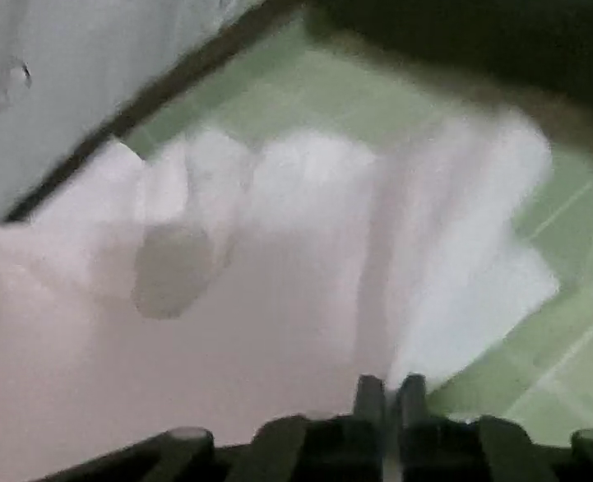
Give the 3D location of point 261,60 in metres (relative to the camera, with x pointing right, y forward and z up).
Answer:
(-0.023, 0.357, 0.106)

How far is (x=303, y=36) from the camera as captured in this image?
356 mm

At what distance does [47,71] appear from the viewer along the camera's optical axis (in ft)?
0.983

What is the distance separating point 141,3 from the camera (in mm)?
300

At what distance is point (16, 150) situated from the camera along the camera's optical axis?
1.042ft

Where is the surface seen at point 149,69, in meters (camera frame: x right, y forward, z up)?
(-0.082, 0.323, 0.092)

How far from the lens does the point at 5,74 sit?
291 mm

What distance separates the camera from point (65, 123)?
32.1 centimetres

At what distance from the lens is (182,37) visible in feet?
1.050

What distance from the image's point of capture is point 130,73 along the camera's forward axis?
32.0cm

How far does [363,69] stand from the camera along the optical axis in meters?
0.309
